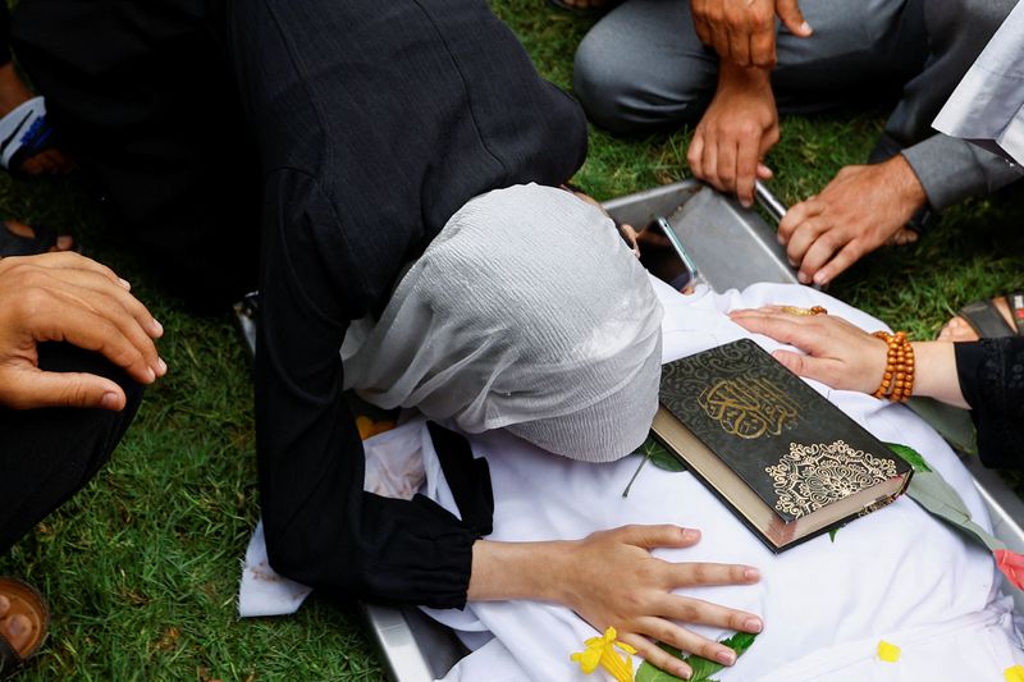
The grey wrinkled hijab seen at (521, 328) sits 1.2m from the camera.
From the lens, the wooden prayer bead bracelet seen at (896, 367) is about 1.4m away.
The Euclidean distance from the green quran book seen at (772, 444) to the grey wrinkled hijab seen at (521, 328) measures 0.3m.
